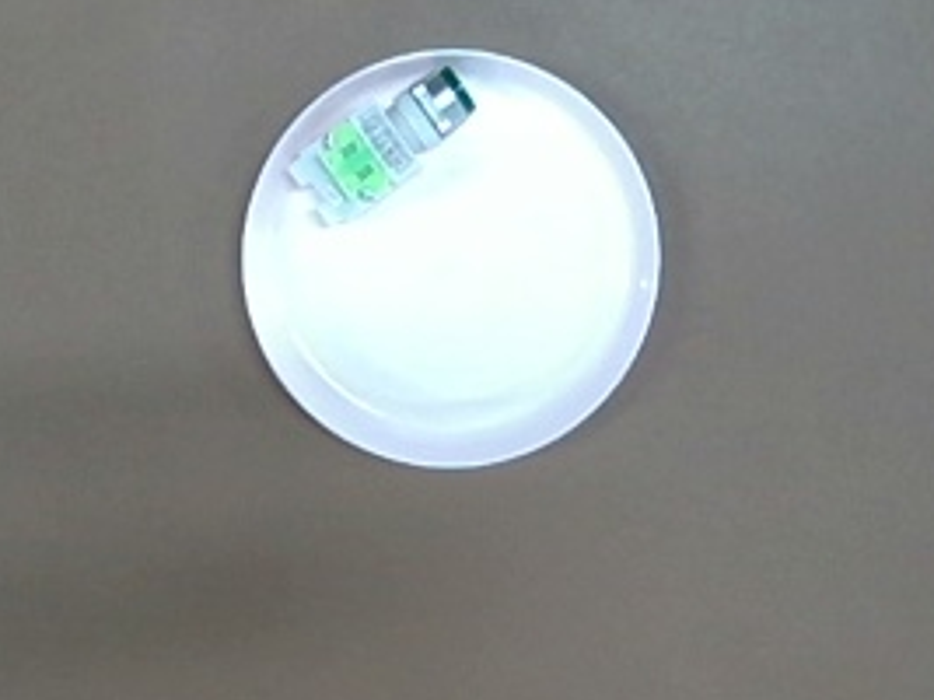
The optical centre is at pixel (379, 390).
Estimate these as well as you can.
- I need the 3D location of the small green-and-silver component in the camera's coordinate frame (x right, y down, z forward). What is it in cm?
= 0.3, -10.7, 58.1
